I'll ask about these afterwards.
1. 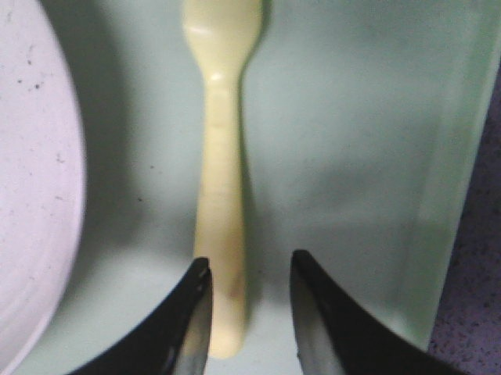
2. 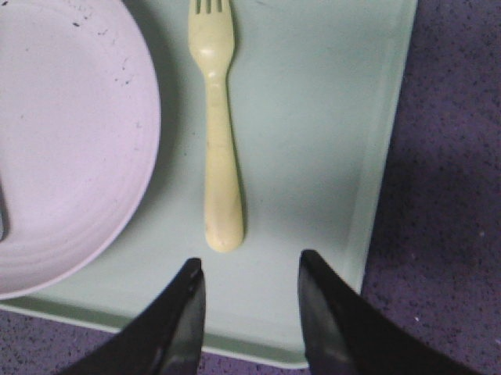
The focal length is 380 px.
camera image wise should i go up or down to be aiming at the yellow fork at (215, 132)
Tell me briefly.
Head up to aim at the yellow fork at (215, 132).
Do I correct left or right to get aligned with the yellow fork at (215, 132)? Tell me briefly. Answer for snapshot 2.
Left, I think.
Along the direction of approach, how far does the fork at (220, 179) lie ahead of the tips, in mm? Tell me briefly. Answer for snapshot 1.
29 mm or so.
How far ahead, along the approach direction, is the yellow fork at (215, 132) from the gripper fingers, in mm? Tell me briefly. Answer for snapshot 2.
116 mm along the approach axis.
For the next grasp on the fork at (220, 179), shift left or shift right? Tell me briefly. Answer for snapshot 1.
It's left for the fork at (220, 179).
